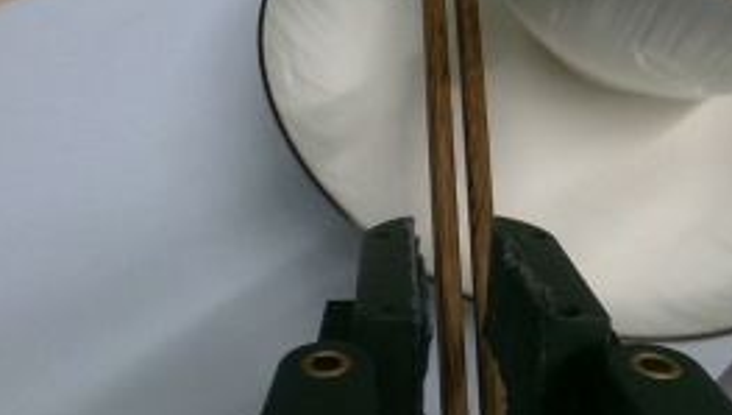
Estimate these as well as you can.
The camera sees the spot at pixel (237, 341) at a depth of 15.5cm.
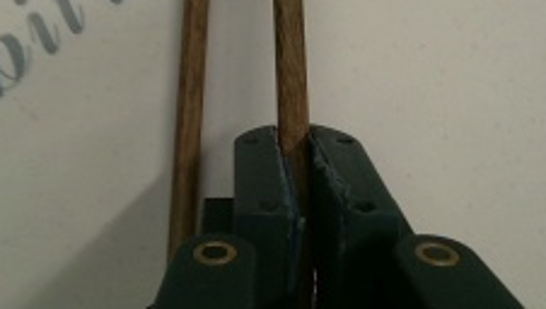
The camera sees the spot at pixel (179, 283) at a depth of 6.4cm.
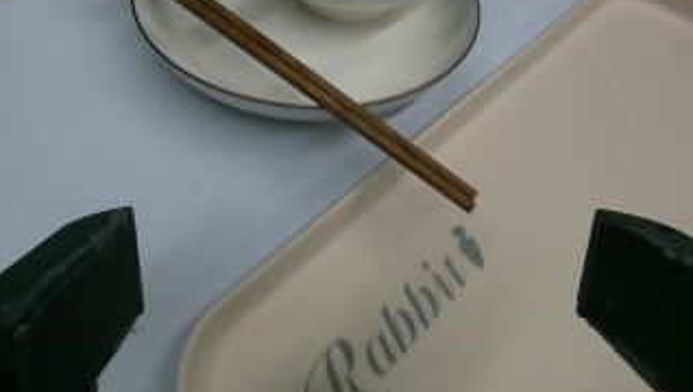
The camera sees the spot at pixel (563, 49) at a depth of 29.2cm.
